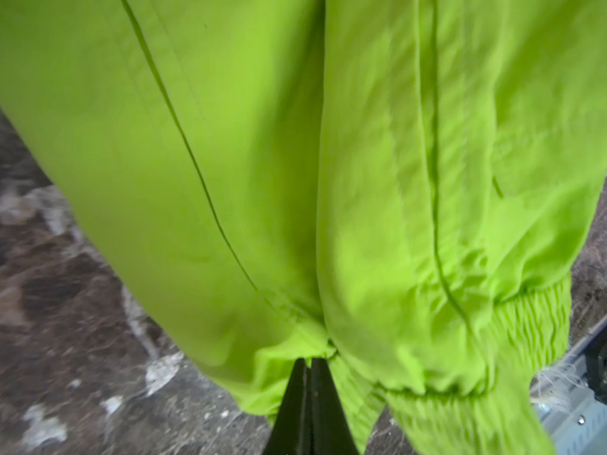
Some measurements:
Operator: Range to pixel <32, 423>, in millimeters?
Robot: Close to 104 millimeters.
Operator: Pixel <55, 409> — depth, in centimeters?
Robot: The depth is 10.6 centimeters.
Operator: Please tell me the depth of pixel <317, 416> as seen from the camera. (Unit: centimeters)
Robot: Estimated at 6.6 centimeters.
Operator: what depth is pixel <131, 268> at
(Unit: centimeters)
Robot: 10.4 centimeters, roughly.
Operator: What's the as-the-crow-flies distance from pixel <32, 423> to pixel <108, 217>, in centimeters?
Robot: Estimated: 8.3 centimeters.
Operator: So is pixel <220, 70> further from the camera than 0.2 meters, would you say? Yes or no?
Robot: no
